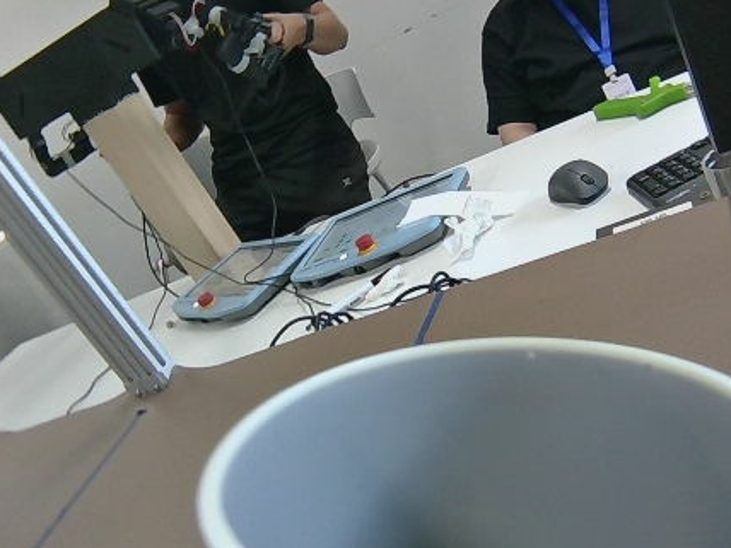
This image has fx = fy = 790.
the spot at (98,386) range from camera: 150.9 centimeters.
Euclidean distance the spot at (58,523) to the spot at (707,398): 82.7 centimeters.
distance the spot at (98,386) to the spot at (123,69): 58.8 centimeters.
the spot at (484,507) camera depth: 14.8 centimeters.
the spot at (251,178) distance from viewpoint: 187.6 centimeters.
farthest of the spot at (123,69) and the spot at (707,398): The spot at (123,69).
